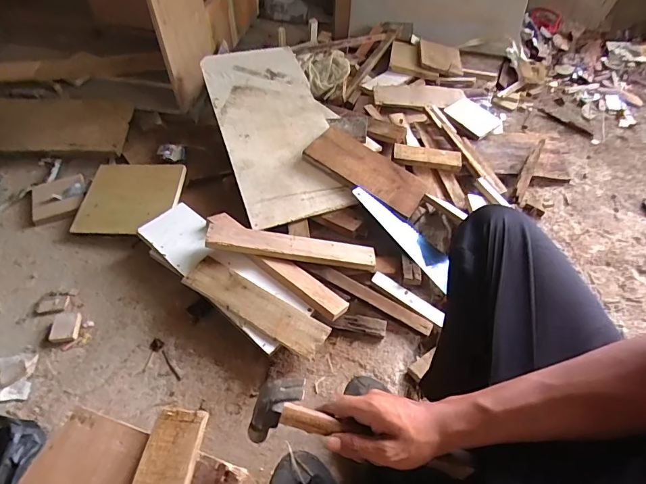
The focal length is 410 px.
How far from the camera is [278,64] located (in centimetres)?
112.3

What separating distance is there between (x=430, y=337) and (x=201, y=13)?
1.142m

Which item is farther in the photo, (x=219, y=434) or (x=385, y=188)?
(x=385, y=188)

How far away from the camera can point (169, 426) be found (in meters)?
0.450

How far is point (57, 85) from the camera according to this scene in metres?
1.202

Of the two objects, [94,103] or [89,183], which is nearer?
[89,183]

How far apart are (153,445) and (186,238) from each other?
1.528 feet

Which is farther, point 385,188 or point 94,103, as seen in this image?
point 94,103

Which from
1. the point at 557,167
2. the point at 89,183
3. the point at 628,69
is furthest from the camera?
the point at 628,69

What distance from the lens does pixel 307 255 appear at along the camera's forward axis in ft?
2.681

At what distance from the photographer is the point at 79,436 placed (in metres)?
0.462

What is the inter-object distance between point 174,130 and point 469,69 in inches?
38.23

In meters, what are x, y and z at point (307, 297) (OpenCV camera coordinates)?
(-0.029, 0.103, 0.756)

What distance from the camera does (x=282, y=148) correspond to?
0.986m

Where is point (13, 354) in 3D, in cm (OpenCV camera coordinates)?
(-56.6, 20.6, 74.7)

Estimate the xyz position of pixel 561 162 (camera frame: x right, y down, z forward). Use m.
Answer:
(0.662, -0.220, 1.132)

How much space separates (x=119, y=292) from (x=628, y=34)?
1.914 meters

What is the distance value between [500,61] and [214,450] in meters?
1.480

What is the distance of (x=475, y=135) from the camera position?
3.719 feet

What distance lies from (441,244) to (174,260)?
57.9 cm

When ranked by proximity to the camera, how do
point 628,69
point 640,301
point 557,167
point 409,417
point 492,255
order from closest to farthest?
point 409,417, point 492,255, point 640,301, point 557,167, point 628,69

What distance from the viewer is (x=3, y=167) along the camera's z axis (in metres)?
1.053

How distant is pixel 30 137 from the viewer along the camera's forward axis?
1110 mm
